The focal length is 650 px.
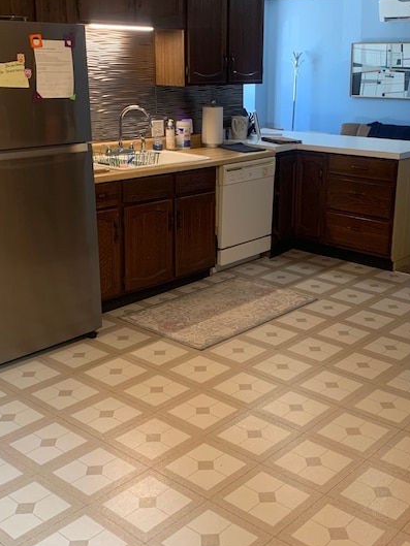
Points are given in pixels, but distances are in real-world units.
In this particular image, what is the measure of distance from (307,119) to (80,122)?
5.77m

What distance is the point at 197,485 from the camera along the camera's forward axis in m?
2.44

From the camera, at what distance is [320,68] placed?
27.3 feet

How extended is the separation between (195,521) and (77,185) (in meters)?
1.86

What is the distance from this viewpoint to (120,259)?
4.00 metres

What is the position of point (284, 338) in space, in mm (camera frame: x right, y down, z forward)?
(450, 365, 3685)

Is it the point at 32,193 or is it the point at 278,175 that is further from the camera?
the point at 278,175

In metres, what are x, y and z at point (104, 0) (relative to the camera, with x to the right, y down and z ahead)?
(-0.61, -1.65, 3.92)

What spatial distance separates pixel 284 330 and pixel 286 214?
1.63 metres

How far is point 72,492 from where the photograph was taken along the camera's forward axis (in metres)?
2.42

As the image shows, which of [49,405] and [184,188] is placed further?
[184,188]

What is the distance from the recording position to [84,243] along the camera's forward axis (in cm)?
354

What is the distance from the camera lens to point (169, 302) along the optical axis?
4.23 meters

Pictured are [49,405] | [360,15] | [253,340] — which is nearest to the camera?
[49,405]

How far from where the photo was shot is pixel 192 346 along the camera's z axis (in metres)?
3.58

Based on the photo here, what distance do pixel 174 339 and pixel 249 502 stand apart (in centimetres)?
145

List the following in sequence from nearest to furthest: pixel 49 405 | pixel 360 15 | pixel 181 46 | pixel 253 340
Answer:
pixel 49 405, pixel 253 340, pixel 181 46, pixel 360 15

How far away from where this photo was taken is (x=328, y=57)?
27.0 ft

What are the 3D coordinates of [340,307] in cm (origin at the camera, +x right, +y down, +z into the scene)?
(86, 22, 413)

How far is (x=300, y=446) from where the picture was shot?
2.67m

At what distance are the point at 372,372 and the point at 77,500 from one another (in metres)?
1.59

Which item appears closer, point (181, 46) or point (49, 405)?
point (49, 405)

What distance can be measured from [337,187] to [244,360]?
203cm
